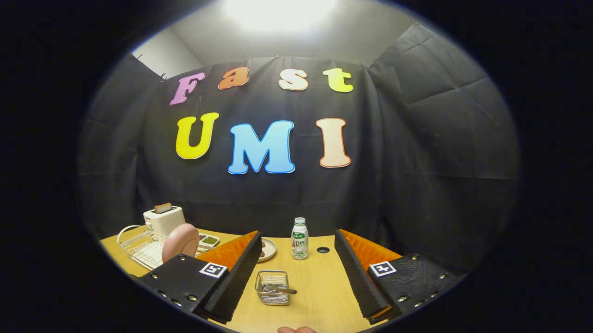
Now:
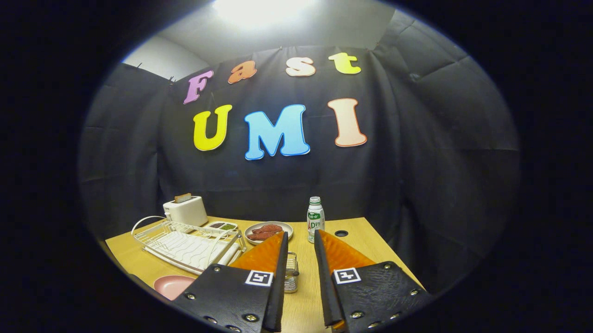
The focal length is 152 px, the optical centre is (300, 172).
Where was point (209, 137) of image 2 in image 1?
[192, 145]
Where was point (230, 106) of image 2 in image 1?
[216, 114]
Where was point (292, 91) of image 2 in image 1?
[282, 105]
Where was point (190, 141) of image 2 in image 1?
[172, 146]
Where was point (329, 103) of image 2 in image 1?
[317, 122]
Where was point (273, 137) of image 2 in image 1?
[258, 152]
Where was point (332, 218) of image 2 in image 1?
[313, 235]
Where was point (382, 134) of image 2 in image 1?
[365, 156]
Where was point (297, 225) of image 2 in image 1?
[279, 241]
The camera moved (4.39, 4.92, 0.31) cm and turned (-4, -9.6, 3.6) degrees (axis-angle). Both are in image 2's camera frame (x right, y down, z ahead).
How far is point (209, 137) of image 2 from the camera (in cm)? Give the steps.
Same point in image 1: (192, 145)
Lens distortion: too large to triangulate
Estimated depth ≈ 77.8 cm
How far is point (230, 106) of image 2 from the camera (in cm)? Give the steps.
Same point in image 1: (216, 114)
Lens distortion: too large to triangulate
Estimated depth ≈ 76.2 cm
